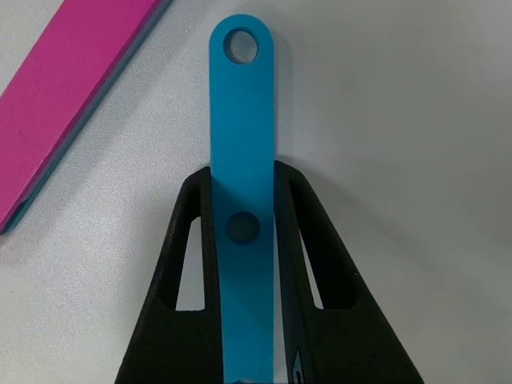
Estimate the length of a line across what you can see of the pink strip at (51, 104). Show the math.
Real span ~ 2.0 cm
Opposite edges: (13, 77), (76, 122)
Span in the image = sqrt((76 - 13)**2 + (122 - 77)**2) = 77 px
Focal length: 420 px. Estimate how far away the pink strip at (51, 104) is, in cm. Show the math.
Depth = focal length * real span / span in the image = 420 * 2.0 / 77 = 10.9 cm
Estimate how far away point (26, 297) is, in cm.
13.2
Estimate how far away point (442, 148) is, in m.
0.127
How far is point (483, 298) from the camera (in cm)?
13.2
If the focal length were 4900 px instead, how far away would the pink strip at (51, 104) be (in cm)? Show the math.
Depth = focal length * real span / span in the image = 4900 * 2.0 / 77 = 127.3 cm
